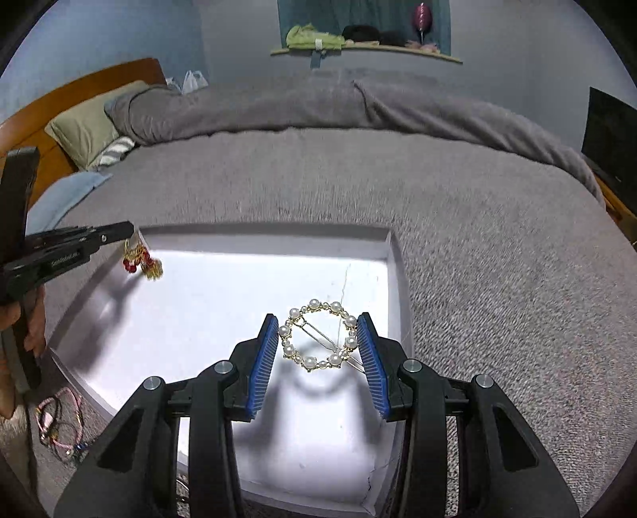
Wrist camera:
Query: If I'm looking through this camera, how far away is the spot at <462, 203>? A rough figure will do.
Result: ~11 in.
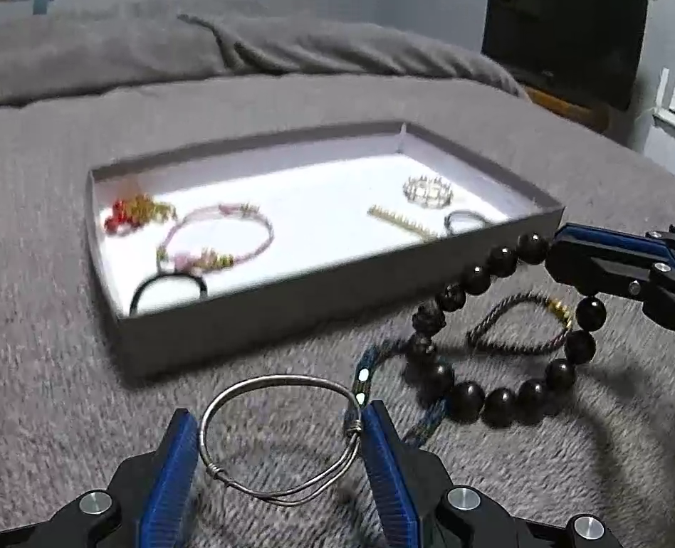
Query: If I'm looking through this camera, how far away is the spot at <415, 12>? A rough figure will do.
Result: ~85 in.
